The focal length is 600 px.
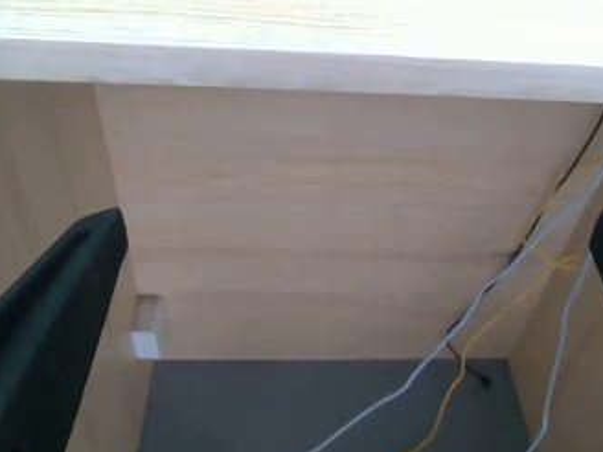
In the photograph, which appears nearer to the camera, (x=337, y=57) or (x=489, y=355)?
(x=337, y=57)

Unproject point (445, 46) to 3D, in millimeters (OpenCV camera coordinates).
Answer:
(58, -72, 248)

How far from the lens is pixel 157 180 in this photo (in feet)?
2.921

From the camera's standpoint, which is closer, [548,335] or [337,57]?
[337,57]

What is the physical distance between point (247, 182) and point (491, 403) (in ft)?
2.197

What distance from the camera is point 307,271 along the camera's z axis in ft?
3.430

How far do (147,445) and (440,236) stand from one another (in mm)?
634

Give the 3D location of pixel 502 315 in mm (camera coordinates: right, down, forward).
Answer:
(383, 172, 1147)

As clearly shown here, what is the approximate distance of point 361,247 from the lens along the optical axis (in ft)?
3.310

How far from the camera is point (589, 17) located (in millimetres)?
263

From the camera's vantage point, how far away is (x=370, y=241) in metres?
0.999

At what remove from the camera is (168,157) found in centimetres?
86.2

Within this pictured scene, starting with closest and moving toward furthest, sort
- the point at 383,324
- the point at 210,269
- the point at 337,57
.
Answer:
1. the point at 337,57
2. the point at 210,269
3. the point at 383,324

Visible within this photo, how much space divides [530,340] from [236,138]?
69.4 cm

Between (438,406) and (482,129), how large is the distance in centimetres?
57.4

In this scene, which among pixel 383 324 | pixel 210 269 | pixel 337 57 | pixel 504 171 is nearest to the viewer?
pixel 337 57

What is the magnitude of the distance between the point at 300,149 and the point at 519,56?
62.5cm

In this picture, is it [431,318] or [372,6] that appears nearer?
[372,6]

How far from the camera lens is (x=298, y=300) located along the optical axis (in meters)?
1.102

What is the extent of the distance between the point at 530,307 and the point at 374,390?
0.337 m

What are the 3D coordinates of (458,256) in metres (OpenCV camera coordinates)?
(0.267, 0.053, 1.031)

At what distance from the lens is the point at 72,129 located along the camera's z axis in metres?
0.706

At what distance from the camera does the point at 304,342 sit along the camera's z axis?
46.85 inches
